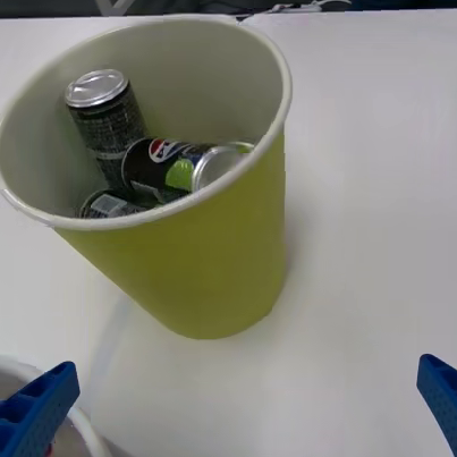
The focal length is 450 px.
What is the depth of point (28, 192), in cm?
30.7
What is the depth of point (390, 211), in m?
0.488
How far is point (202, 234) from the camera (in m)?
0.272
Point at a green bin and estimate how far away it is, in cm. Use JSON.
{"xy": [197, 267], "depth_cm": 30.4}
